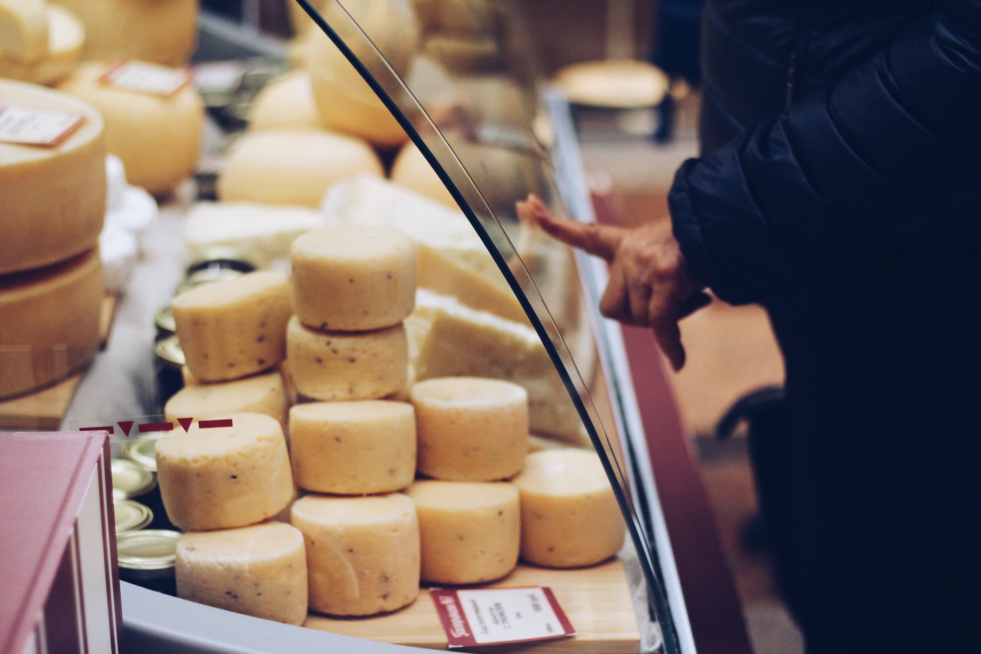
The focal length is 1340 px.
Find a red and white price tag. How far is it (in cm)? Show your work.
Pixel: (499, 615)
Opposite edges: (436, 612), (568, 618)
Apparent size = sqrt((568 - 436)**2 + (618 - 612)**2) = 132 px
Real size ~ 9.7 cm
Depth = focal length * real size / apparent size = 1340 * 9.7 / 132 = 98.5 cm
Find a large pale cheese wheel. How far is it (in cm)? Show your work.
Pixel: (292, 165)
Opposite edges: (218, 179), (376, 155)
Apparent size = sqrt((376 - 218)**2 + (179 - 155)**2) = 160 px
Real size ~ 17.9 cm
Depth = focal length * real size / apparent size = 1340 * 17.9 / 160 = 149.9 cm
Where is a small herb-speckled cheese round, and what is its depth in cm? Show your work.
Pixel: (224, 473)
Opposite edges: (160, 488), (288, 458)
Apparent size = sqrt((288 - 160)**2 + (488 - 458)**2) = 131 px
Real size ~ 9.3 cm
Depth = focal length * real size / apparent size = 1340 * 9.3 / 131 = 95.1 cm
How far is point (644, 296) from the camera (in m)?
1.124
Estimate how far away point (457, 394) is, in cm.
105.8
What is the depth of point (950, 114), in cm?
97.5
